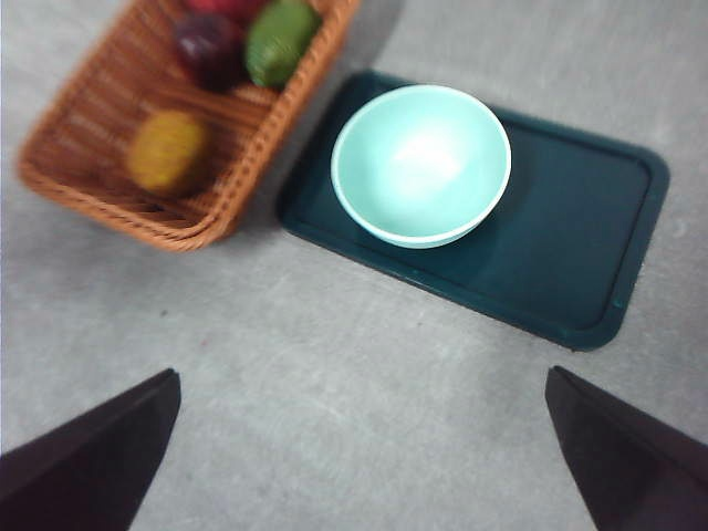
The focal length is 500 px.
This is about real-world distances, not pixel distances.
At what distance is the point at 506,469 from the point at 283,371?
0.529 feet

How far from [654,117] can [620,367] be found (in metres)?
0.197

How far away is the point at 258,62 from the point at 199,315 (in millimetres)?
202

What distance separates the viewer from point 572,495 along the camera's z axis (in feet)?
1.003

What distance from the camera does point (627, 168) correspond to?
1.207ft

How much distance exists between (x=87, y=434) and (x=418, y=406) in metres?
0.269

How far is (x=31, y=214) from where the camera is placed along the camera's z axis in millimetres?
436

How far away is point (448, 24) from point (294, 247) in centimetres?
24.4

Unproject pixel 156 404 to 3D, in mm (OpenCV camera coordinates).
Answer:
(-45, 31, 110)

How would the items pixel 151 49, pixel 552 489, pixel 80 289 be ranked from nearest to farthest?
pixel 552 489 → pixel 80 289 → pixel 151 49

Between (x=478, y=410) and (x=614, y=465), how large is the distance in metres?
0.244

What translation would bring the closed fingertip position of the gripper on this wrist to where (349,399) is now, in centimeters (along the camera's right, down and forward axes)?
(-1.1, 6.4, 22.0)

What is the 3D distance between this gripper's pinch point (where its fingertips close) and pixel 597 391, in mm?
52

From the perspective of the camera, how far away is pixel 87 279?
406 millimetres

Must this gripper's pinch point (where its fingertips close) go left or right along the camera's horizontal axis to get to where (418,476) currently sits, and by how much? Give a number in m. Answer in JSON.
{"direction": "right", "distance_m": 0.035}

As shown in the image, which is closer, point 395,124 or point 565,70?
point 395,124

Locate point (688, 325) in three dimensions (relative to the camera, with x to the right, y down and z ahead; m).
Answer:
(0.214, 0.040, 0.329)

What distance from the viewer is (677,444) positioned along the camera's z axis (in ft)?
0.276

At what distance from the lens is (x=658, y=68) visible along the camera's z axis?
398 mm

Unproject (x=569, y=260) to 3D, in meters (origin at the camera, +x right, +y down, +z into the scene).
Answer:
(0.145, -0.003, 0.351)

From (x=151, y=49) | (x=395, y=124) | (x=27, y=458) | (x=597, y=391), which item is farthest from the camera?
(x=151, y=49)

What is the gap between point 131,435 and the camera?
0.331 ft

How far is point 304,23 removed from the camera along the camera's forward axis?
0.399 metres

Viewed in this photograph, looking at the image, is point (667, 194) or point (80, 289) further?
point (80, 289)

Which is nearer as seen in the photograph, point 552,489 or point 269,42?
point 552,489

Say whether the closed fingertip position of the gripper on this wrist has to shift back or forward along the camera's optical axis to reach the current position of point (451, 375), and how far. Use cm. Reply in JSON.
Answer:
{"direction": "forward", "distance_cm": 21.6}

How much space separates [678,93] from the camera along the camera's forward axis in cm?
38.8
